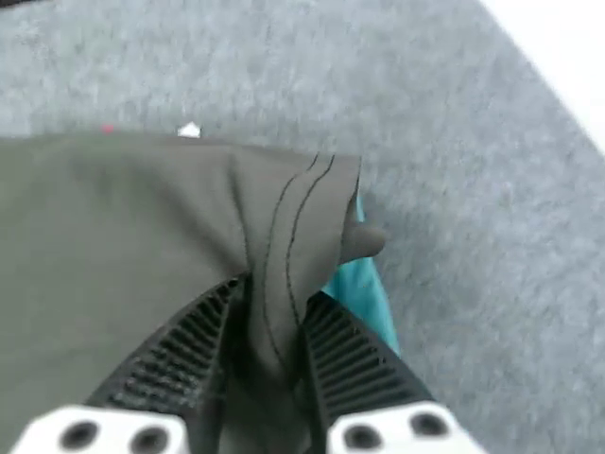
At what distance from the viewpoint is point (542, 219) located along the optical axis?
0.251m

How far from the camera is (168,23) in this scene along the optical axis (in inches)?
10.85

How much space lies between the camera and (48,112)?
0.253 metres

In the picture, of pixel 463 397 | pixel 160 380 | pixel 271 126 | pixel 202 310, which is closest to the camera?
pixel 160 380

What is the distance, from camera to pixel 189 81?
0.868 ft

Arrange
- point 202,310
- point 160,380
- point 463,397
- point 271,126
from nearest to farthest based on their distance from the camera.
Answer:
point 160,380
point 202,310
point 463,397
point 271,126

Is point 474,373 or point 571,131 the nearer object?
point 474,373

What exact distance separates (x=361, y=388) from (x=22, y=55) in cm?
28.7

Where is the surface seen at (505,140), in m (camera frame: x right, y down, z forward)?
(0.128, -0.050, 0.265)

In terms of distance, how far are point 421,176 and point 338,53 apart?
0.096 meters

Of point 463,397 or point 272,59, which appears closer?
point 463,397

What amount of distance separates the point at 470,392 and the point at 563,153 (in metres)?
0.156

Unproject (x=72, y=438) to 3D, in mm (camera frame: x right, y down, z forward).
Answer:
(-38, 37, 73)

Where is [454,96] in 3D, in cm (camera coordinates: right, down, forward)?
(9.9, -7.9, 27.2)

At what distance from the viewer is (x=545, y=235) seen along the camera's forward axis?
249 mm

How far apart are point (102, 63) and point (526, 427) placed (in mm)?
314

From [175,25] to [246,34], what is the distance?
0.149ft

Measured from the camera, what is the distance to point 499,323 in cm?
23.2

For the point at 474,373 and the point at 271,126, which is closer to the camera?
the point at 474,373

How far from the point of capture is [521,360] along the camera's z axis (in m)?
0.227

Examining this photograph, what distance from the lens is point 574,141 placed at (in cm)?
26.8

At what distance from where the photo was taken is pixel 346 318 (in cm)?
11.0

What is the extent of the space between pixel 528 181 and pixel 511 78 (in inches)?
2.80
